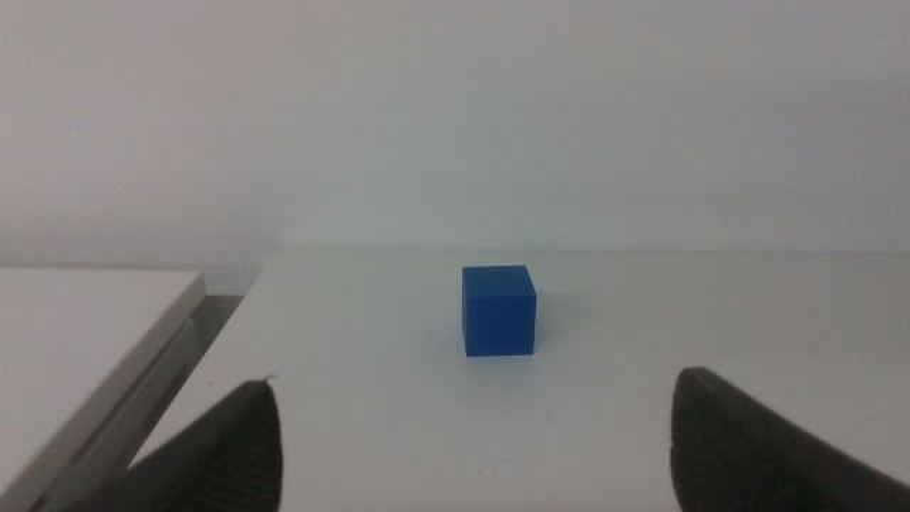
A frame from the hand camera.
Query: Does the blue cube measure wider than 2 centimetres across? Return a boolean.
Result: True
